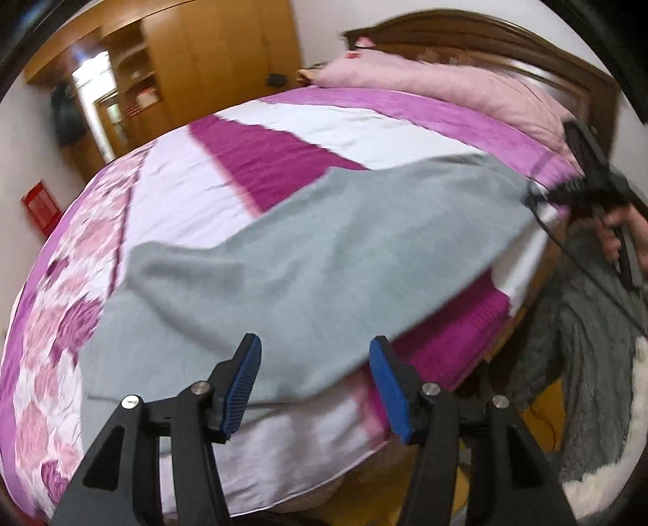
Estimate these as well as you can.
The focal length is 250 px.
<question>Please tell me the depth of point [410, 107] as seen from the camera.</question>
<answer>643 millimetres.</answer>
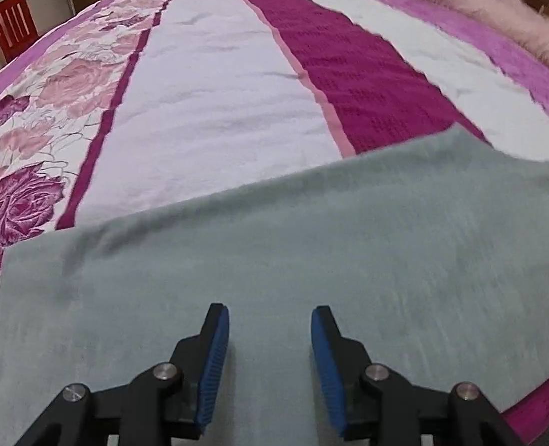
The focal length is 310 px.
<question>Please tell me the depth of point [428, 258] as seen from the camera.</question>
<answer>166 millimetres.</answer>
